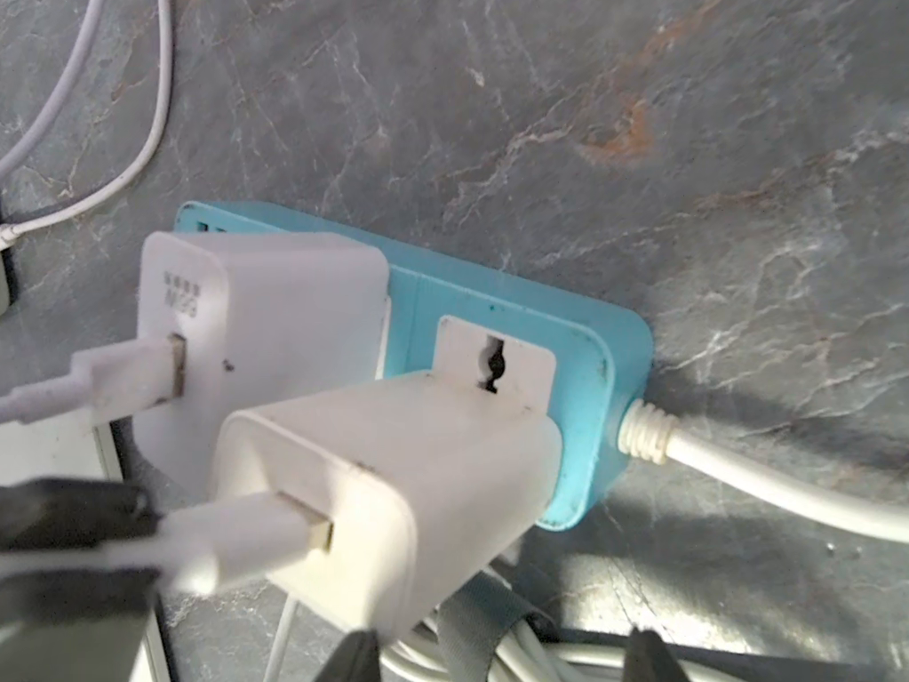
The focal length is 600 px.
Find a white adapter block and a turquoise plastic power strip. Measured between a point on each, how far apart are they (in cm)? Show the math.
White adapter block: at (416, 457), depth ≈ 10.2 cm
Turquoise plastic power strip: at (594, 334), depth ≈ 13.2 cm
Gap across the image ≈ 4.0 cm
Depth gap = 13.2 - 10.2 = 3.0 cm
Total distance = √(gap across the image² + depth gap²) = √(4.0² + 3.0²) = 5.0 cm
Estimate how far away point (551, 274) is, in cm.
16.9
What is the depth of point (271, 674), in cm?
24.1
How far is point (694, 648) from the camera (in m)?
0.162
